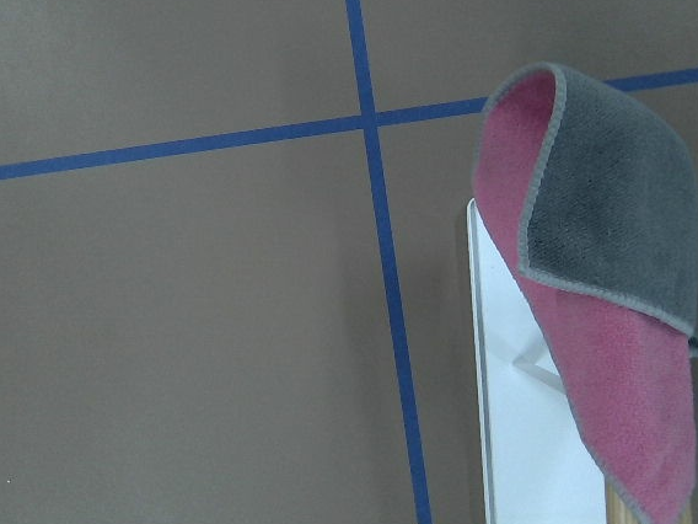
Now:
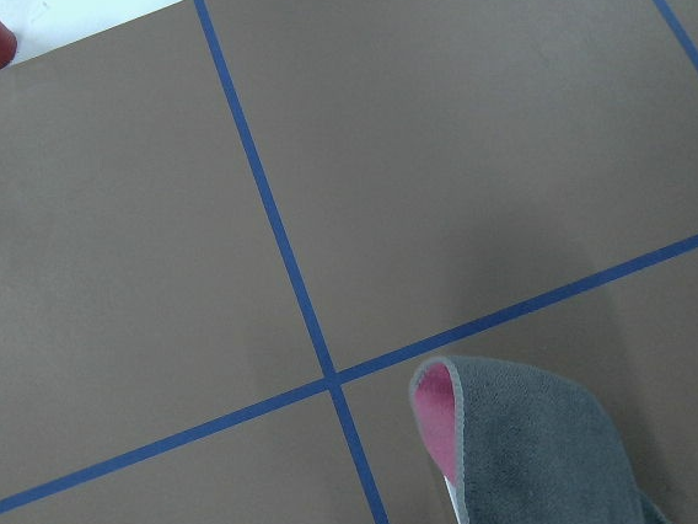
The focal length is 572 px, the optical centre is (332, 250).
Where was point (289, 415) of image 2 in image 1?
[314, 147]
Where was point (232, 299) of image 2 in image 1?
[273, 3]
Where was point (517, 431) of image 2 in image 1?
[613, 163]
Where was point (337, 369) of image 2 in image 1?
[377, 109]
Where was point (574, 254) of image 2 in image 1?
[677, 41]
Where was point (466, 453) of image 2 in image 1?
[547, 174]
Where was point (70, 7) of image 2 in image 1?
out of view
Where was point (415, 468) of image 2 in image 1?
[440, 230]
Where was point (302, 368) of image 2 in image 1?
[339, 100]
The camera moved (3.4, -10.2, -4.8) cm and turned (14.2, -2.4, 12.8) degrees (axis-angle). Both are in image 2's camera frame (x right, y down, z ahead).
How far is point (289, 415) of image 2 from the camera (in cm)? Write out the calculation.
In image 1: (314, 147)
Lens distortion: small
Without the rotation = (314, 147) rotated by (-14.2, 2.4, -12.8) degrees = (332, 293)
Disparity in y = 293 - 415 = -122 px
Pixels from centre = 293 - 250 = 43 px
Depth = (focal length · move down - pixels from centre · move ahead) / disparity = (572 · (-10.2) - 43 · (-4.8)) / (-122) = (-5834.4 - (-206.4)) / (-122) = -5628 / (-122) = 46.1 cm
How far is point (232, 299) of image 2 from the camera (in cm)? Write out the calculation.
In image 1: (273, 3)
Lens distortion: small
Without the rotation = (273, 3) rotated by (-14.2, 2.4, -12.8) degrees = (266, 172)
Disparity in y = 172 - 299 = -127 px
Pixels from centre = 172 - 250 = -78 px
Depth = (focal length · move down - pixels from centre · move ahead) / disparity = (572 · (-10.2) - (-78) · (-4.8)) / (-127) = (-5834.4 - 374.4) / (-127) = -6208.8 / (-127) = 48.9 cm
